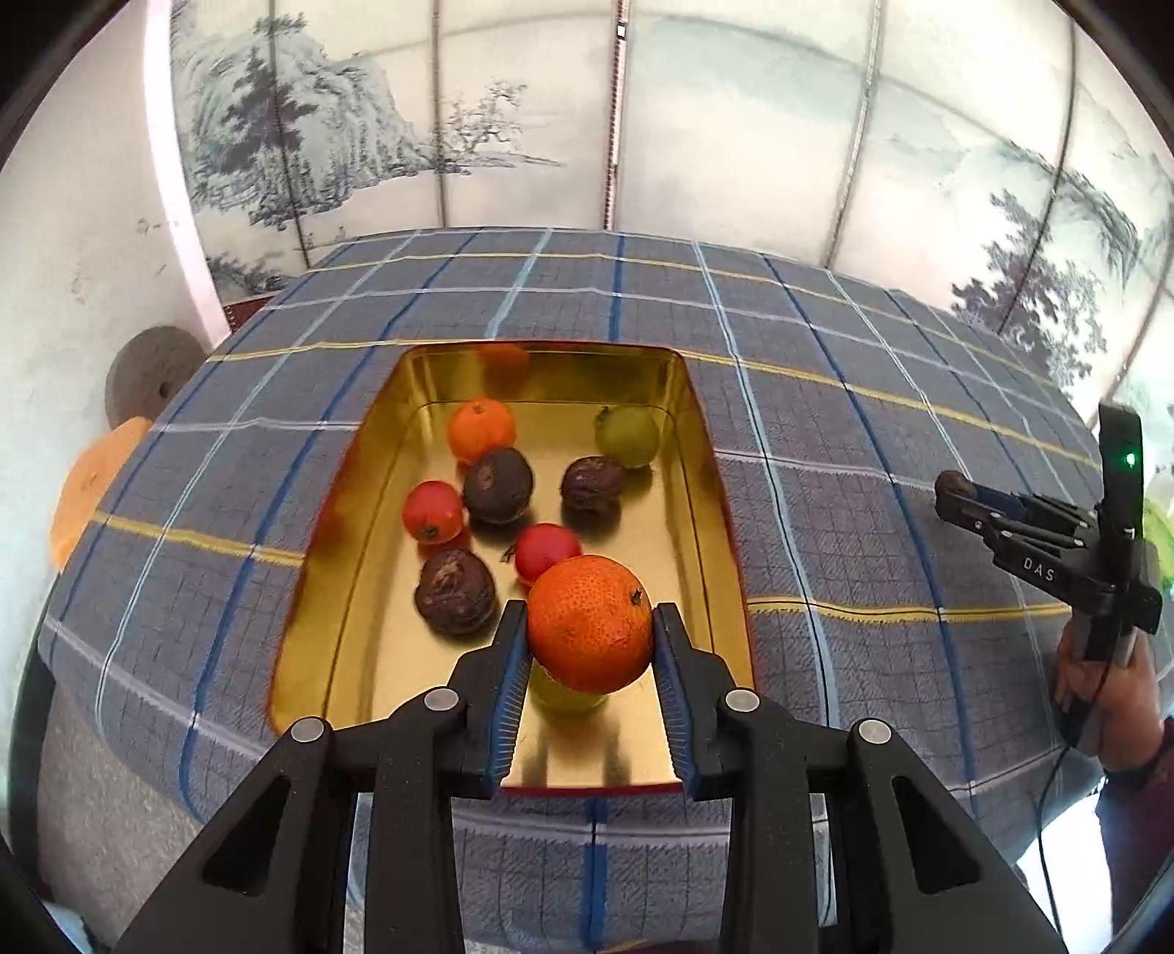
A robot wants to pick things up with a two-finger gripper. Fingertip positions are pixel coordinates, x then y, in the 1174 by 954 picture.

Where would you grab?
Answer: [[551, 514], [630, 479]]

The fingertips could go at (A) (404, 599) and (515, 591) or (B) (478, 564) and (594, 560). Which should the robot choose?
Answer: A

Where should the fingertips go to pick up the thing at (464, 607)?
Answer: [[399, 625], [516, 574]]

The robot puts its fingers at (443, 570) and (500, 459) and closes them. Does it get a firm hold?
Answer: No

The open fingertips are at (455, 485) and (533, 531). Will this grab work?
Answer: Yes

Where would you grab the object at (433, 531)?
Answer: [[397, 525], [548, 496]]

